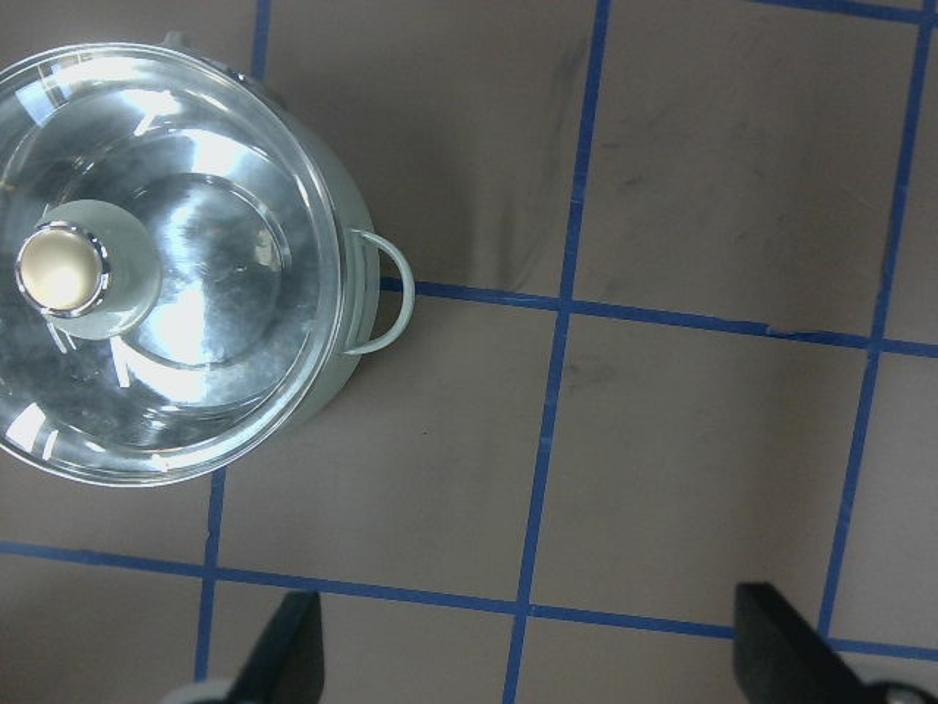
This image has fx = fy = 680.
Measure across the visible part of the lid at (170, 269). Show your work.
Physical span ≈ 24.3 cm
Edges: (170, 49), (170, 480)
Span in pixels = 480 - 49 = 431 px
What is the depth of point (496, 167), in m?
0.493
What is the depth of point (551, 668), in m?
0.530
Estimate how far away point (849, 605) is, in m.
0.526
